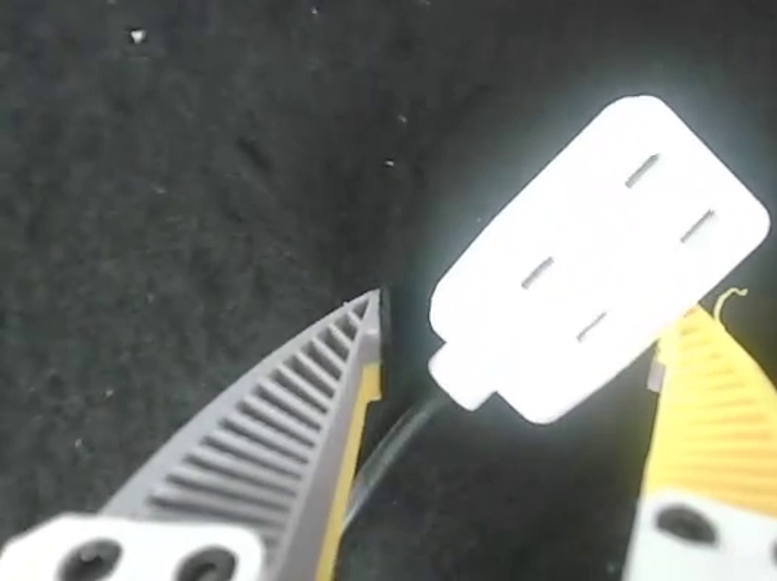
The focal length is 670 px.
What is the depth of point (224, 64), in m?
0.12
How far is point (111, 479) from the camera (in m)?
0.12
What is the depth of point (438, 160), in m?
0.12
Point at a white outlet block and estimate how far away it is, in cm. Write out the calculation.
Position in the image: (637, 219)
Opposite edges: (453, 396), (709, 150)
Size in the image = √((709 − 453)² + (396 − 150)²) = 355 px
Real size ≈ 5.7 cm
Distance = focal length × real size ÷ size in the image = 670 × 5.7 ÷ 355 = 10.8 cm
